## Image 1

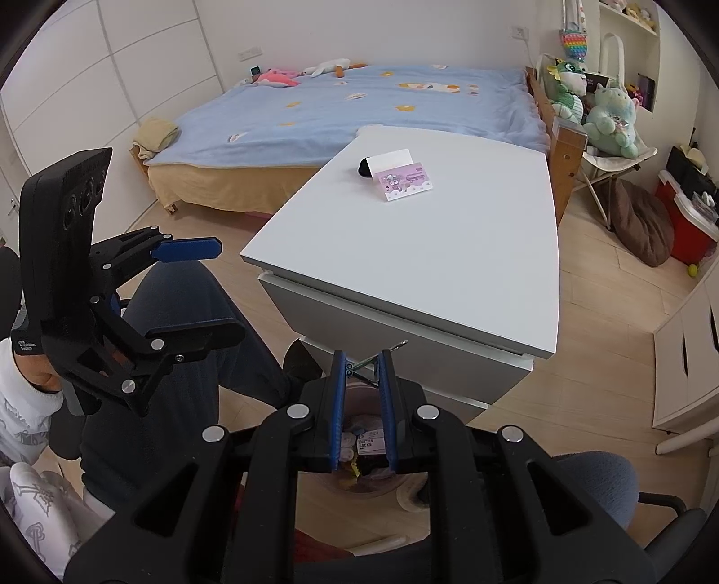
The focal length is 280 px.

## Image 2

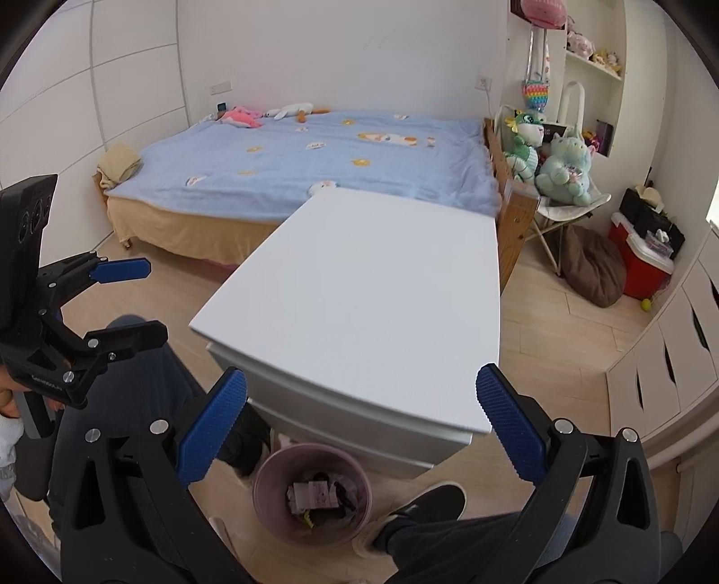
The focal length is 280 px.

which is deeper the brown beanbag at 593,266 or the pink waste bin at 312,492 the brown beanbag
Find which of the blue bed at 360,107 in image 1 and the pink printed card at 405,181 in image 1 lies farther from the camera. the blue bed
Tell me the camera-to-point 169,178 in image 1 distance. 42.3 inches
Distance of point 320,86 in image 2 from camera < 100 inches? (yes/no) yes
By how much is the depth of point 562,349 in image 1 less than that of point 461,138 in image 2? 18.9 inches
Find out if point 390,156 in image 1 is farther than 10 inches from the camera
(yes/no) yes
